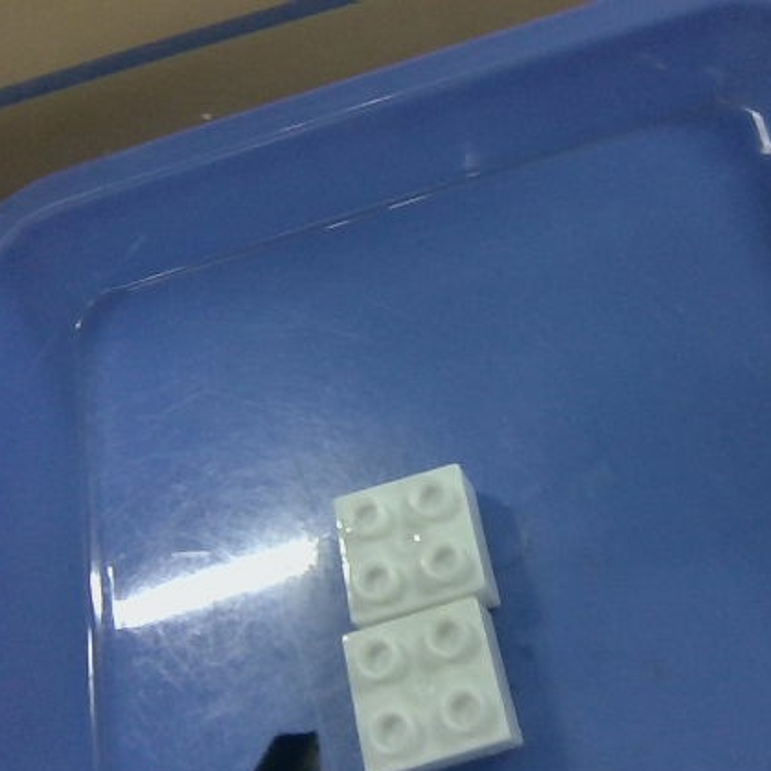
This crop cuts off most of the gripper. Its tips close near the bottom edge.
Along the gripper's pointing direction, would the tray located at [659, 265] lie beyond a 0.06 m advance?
yes
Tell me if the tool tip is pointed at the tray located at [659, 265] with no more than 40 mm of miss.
no
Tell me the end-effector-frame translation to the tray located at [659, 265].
right by 0.029 m, up by 0.098 m and forward by 0.093 m
